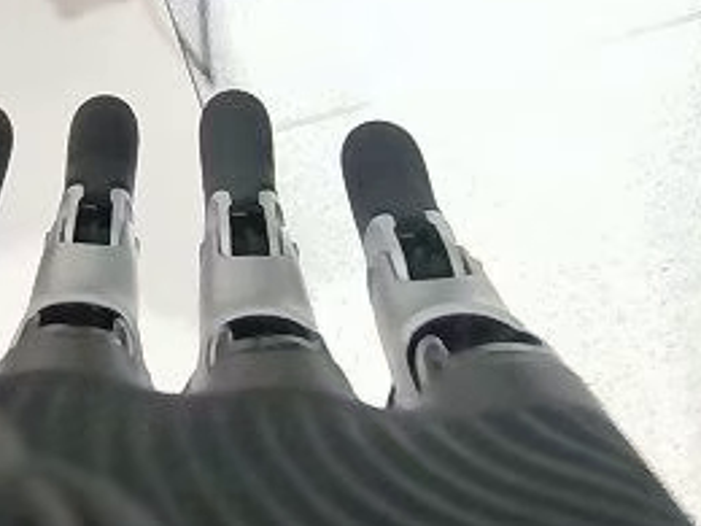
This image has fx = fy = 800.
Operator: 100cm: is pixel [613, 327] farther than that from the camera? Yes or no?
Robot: no
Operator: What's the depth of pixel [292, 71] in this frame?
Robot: 59.8cm.
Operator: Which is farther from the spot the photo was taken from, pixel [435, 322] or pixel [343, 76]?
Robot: Farther: pixel [343, 76]
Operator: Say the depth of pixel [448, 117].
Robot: That's 61.8cm.
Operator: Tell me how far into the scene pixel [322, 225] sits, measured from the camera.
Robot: The depth is 64.1cm.
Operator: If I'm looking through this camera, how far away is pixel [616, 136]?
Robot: Somewhere near 62.9cm.
